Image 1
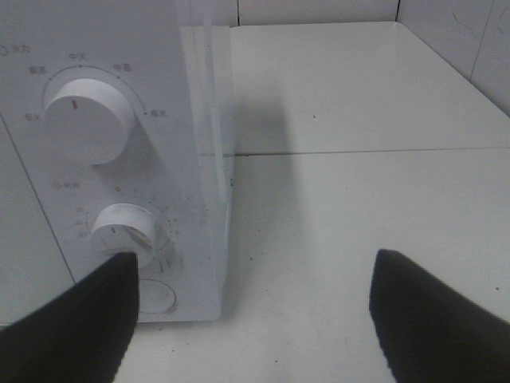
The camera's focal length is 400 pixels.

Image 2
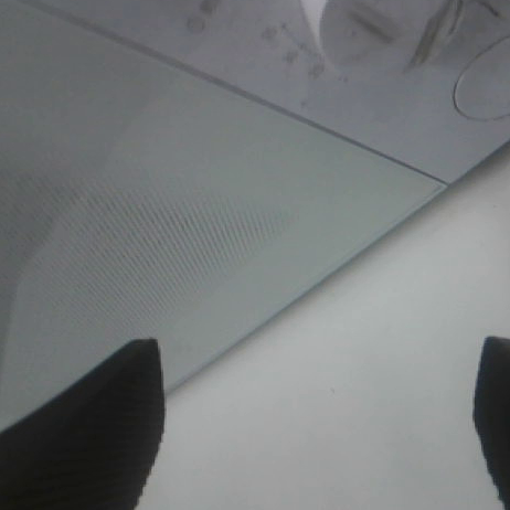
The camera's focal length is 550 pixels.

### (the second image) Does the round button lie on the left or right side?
right

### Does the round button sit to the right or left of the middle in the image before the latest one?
left

